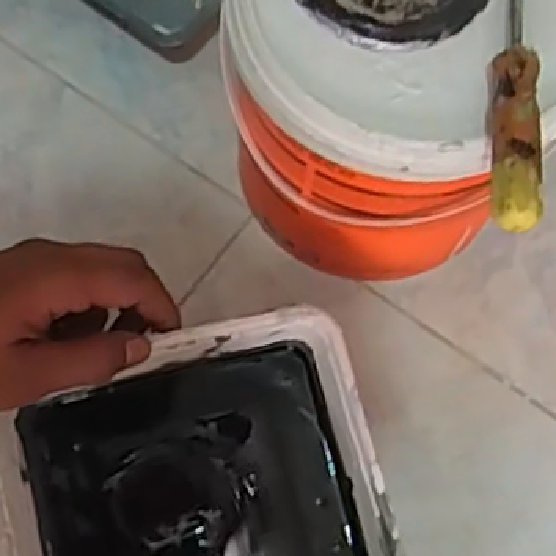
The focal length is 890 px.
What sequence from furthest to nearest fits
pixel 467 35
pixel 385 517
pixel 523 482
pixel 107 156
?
pixel 107 156, pixel 523 482, pixel 385 517, pixel 467 35

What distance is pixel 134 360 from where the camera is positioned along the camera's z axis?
0.452m

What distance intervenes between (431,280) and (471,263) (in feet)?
0.098

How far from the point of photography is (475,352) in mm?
562

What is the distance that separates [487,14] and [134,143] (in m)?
0.274

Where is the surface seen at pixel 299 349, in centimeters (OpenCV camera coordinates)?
(1.2, 4.2, 51.8)

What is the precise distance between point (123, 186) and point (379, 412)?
22.4cm

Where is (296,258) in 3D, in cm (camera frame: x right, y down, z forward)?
(1.1, -1.3, 57.1)

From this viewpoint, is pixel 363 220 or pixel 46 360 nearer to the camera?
pixel 46 360

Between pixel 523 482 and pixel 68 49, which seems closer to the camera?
pixel 523 482

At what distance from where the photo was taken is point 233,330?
46.7 centimetres

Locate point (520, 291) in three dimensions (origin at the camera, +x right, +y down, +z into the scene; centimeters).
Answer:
(15.5, 0.9, 57.7)

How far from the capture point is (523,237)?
58.7 cm

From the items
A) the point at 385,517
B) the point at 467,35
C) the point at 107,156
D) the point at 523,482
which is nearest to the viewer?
the point at 467,35

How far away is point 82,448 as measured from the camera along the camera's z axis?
0.512 metres

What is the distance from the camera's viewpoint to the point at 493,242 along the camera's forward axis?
0.584 meters

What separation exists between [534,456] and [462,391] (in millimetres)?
56

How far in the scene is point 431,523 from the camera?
0.523m

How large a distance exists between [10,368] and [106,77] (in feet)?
0.915

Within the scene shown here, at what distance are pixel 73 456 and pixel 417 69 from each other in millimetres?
288

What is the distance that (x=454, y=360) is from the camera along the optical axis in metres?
0.560

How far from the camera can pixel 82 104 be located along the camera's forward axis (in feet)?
2.024

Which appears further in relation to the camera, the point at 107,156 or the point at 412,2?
the point at 107,156
